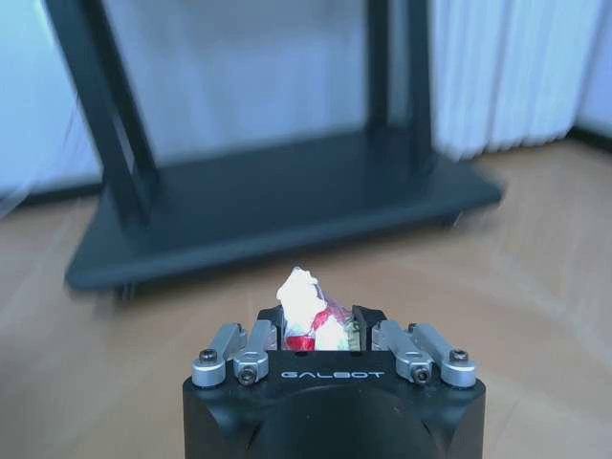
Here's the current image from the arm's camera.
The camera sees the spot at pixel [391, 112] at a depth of 85.2 centimeters.
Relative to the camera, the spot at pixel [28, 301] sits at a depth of 62.8 centimeters.
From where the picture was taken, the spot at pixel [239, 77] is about 85.2 centimeters away.
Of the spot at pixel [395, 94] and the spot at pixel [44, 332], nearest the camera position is the spot at pixel [44, 332].
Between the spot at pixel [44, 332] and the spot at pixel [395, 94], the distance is 84.8 centimeters.
